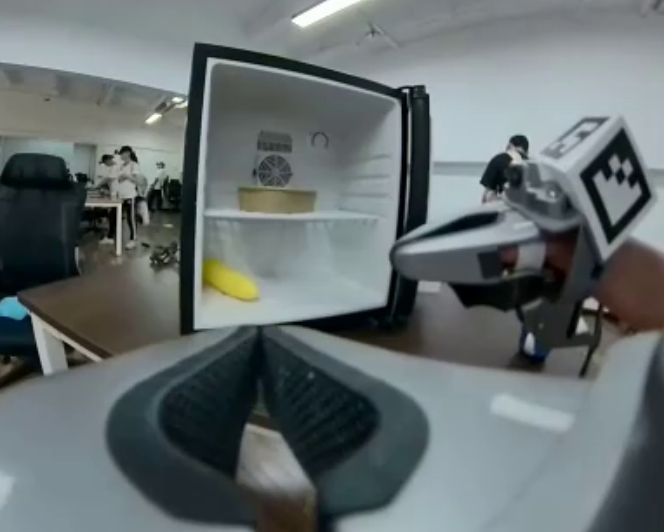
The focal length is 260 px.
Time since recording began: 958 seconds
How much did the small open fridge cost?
The photo can't tell me that.

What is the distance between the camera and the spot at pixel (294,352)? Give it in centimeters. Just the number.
9.6

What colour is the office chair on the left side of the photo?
Black

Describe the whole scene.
A small fridge stands open on a brown table, with a round tan container on its shelf and a yellow item at the bottom. A gripper fills the foreground, and another gripper with a black and white marker cube is held on the right. Behind them is a bright indoor workspace with an office chair and several people.

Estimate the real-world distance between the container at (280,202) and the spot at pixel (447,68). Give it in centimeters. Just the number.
360.0

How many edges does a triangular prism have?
A triangular prism has nine edges.

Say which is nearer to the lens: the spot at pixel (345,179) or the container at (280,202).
container at (280,202)

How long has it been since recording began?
958 seconds

